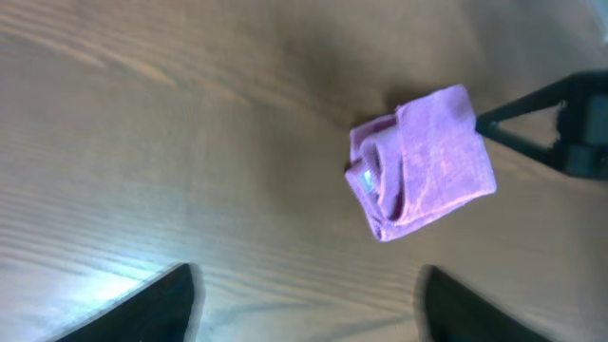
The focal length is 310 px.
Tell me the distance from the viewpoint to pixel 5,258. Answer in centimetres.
24.1

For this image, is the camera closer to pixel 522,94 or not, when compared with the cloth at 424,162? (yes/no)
no

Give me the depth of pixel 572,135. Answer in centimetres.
19.7

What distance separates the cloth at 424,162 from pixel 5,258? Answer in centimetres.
37.5

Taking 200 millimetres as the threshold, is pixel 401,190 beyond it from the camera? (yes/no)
yes

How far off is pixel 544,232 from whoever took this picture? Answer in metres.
0.389

